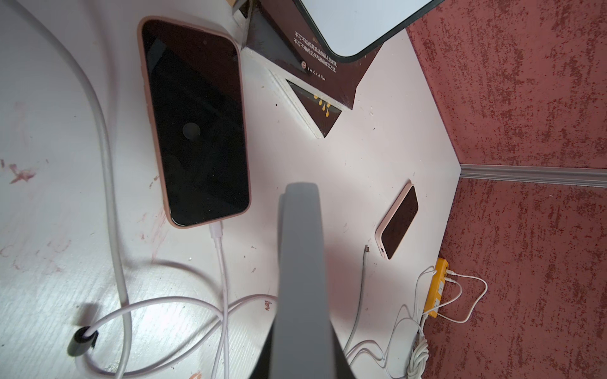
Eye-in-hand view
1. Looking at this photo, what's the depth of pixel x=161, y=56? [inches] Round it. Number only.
6
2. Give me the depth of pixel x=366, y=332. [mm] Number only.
414
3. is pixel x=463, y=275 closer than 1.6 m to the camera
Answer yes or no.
yes
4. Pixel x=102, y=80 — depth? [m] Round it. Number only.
0.14
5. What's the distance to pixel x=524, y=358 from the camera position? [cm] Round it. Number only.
50
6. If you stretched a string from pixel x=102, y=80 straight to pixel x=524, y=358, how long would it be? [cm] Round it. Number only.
88
